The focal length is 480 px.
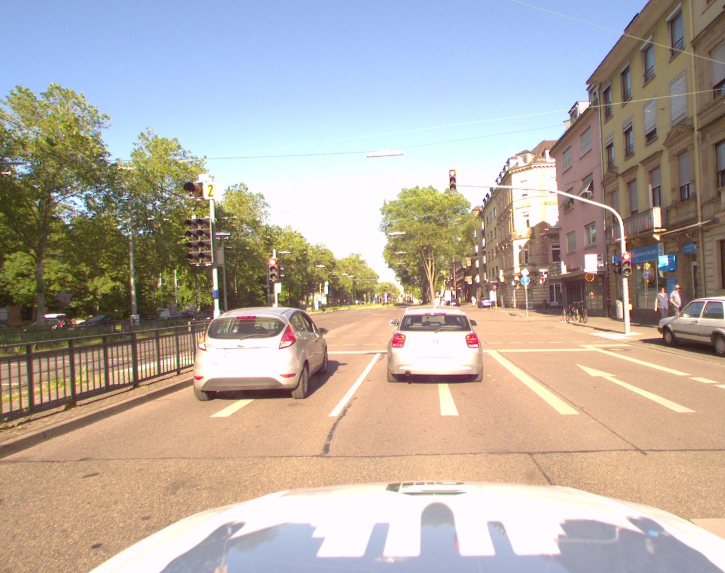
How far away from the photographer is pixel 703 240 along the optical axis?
689 inches

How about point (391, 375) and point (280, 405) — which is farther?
point (391, 375)

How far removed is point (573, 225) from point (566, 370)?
1051 inches

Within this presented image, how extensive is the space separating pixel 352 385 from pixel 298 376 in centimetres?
146

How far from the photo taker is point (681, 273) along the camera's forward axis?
19.4 m

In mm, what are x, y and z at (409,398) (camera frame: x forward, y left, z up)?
(7342, -772, -1718)

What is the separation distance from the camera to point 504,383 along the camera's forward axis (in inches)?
330

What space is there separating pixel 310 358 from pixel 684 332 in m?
10.4

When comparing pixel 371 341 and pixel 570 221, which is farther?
pixel 570 221

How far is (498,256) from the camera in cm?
6401

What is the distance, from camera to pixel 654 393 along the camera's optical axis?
7013 mm

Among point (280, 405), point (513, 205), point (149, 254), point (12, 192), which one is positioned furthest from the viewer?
point (513, 205)

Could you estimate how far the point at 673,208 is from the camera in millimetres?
19665

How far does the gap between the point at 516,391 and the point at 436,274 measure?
64.7 metres

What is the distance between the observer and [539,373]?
9332mm

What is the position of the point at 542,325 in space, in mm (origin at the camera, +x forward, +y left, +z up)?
(24361, -9712, -2055)

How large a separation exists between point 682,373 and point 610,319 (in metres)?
17.2

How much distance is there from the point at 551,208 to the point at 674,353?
41.6 meters

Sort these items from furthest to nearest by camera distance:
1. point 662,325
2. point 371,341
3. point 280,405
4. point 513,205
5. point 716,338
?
point 513,205 → point 371,341 → point 662,325 → point 716,338 → point 280,405

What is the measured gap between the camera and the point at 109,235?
45.2 meters

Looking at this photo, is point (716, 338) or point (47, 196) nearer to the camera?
point (716, 338)

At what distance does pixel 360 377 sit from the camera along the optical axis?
9.35 meters

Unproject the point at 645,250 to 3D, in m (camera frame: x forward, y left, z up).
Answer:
(22.38, -14.26, 1.78)
